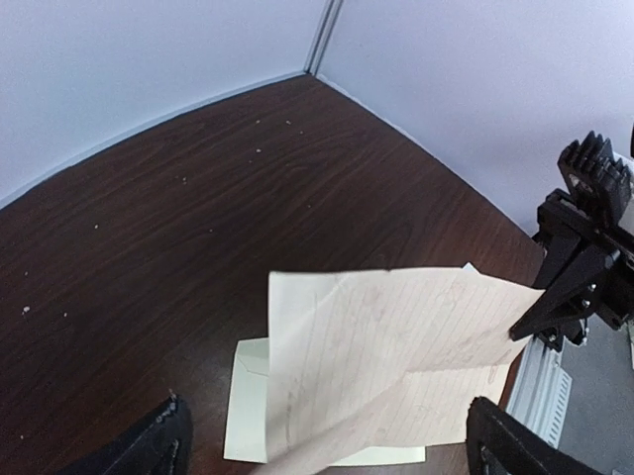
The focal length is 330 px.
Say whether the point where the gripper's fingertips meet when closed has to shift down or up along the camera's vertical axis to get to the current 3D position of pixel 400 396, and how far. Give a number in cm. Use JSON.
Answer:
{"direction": "down", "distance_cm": 4.1}

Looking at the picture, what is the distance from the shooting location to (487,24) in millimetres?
508

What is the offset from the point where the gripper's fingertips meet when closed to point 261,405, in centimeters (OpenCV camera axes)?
(-6.6, 10.6, 21.3)

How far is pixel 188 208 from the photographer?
1.370ft

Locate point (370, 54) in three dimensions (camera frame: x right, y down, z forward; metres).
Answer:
(0.107, -0.458, 0.699)

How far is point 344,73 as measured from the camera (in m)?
0.767

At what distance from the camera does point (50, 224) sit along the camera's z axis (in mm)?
332

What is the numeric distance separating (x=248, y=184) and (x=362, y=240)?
0.185 metres

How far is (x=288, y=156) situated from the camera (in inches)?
21.12

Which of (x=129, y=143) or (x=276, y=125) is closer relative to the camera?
(x=129, y=143)

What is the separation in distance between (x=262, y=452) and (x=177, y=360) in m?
0.125

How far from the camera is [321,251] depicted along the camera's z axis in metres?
0.442

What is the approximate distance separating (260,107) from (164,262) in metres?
0.380

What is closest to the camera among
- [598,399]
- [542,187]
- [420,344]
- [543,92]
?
[420,344]

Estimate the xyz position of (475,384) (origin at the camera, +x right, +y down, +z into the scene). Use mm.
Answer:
(106, 97, 207)

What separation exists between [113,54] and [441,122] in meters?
0.658

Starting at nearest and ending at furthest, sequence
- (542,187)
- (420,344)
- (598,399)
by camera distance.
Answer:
1. (420,344)
2. (598,399)
3. (542,187)

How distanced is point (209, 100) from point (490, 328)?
604mm

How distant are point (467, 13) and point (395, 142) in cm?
32.4

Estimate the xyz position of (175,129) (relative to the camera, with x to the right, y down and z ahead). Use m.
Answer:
(-0.252, -0.199, 0.498)

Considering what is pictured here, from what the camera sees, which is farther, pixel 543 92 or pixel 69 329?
pixel 543 92

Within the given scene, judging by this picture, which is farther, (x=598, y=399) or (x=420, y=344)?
(x=598, y=399)

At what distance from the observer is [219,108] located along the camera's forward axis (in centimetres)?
56.5

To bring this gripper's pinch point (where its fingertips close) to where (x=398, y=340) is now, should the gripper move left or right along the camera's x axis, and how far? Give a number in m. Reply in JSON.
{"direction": "right", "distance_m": 0.038}

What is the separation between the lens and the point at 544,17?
431 millimetres

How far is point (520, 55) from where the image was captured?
1.658 feet

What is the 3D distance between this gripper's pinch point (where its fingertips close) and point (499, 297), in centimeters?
12.9
